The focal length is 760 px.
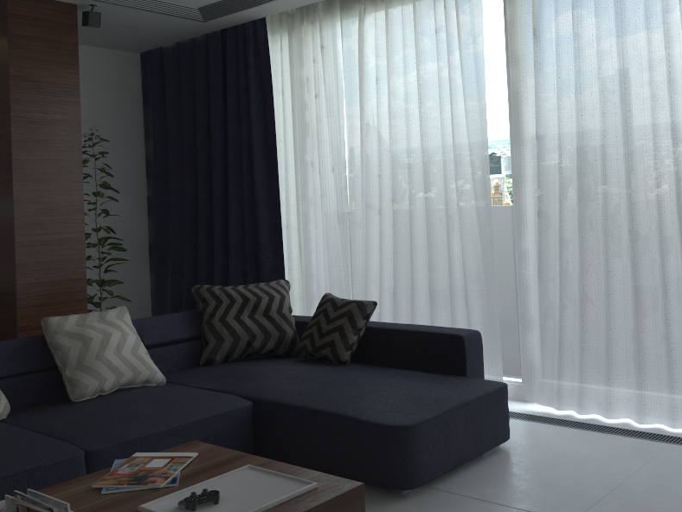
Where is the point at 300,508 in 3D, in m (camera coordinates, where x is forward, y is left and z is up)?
(2.16, 0.11, -0.68)

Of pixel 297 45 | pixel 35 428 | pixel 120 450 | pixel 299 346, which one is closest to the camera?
pixel 120 450

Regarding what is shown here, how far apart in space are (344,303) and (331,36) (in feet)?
6.35

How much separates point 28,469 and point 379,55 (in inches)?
126

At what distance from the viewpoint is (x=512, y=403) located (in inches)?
174

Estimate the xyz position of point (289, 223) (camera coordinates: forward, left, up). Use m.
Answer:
(5.51, 0.37, 0.24)

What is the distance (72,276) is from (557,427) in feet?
10.1

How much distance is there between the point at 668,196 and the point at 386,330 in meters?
1.60

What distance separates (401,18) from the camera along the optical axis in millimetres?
4752

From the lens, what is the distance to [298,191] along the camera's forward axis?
5.38m

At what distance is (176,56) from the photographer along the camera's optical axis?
20.2 feet

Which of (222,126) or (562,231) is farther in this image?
(222,126)

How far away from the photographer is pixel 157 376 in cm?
390

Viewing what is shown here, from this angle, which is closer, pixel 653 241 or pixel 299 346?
pixel 653 241

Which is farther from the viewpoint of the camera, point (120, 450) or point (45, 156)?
point (45, 156)

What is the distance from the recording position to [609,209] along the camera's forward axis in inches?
152

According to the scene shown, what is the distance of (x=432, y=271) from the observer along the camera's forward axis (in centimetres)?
467

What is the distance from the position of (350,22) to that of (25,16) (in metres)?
2.03

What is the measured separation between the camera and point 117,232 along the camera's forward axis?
20.8ft

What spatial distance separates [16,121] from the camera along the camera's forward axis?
4.64 m

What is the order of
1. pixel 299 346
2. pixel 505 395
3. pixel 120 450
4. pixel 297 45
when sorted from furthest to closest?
1. pixel 297 45
2. pixel 299 346
3. pixel 505 395
4. pixel 120 450

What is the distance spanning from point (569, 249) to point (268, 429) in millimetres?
1814

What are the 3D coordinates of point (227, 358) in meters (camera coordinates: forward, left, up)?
(4.37, 0.63, -0.57)
